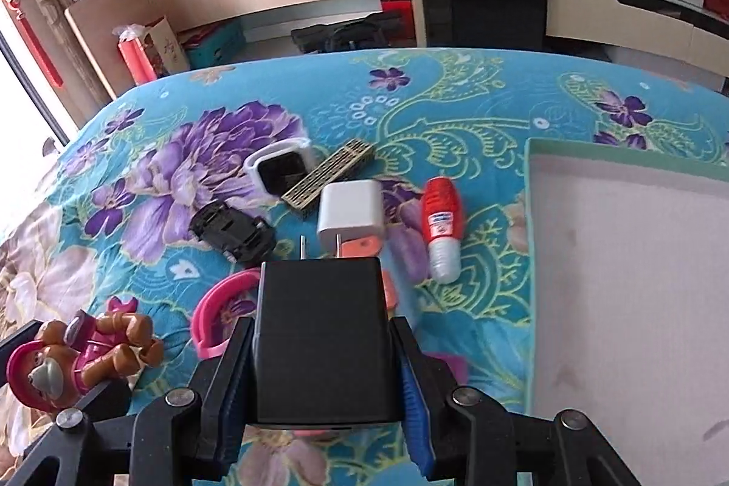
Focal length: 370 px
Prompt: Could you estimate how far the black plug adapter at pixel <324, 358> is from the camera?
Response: 9.1 centimetres

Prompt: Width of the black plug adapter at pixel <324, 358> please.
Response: 3.7 centimetres

